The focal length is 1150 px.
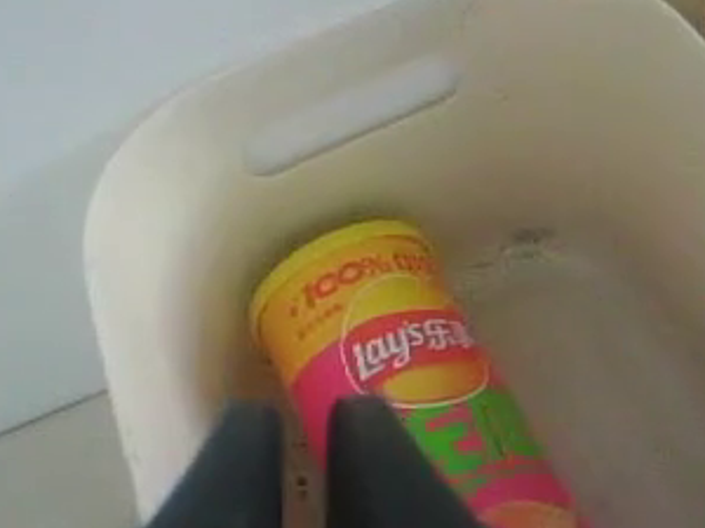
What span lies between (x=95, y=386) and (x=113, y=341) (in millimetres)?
163

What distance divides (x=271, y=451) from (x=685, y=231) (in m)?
0.27

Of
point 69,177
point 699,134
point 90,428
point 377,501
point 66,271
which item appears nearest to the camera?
point 377,501

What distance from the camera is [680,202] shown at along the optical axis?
1.133 ft

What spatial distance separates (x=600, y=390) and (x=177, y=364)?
0.15 m

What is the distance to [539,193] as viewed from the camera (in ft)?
1.38

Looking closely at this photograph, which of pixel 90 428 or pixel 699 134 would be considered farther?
pixel 90 428

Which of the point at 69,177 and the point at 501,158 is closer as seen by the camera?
the point at 69,177

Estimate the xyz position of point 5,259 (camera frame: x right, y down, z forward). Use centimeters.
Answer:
(-11.3, -0.2, 37.3)

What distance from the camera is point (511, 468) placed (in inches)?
13.55

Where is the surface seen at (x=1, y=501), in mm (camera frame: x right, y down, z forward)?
(-136, 92, 448)

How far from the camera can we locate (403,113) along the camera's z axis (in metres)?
0.38

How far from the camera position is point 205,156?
0.35 metres

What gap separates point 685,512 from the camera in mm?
384

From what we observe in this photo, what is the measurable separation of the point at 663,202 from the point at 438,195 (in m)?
0.09

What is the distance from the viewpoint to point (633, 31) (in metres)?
0.33

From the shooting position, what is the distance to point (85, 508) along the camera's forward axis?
1.441 ft

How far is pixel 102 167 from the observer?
0.35 meters

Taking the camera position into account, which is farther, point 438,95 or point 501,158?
point 501,158

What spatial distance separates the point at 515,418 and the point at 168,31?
158 millimetres

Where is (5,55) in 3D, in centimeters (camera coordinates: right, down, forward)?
(-9.3, -5.6, 30.5)

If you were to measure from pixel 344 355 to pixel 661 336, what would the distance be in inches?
4.74

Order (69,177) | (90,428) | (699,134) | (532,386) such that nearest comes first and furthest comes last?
1. (699,134)
2. (69,177)
3. (532,386)
4. (90,428)
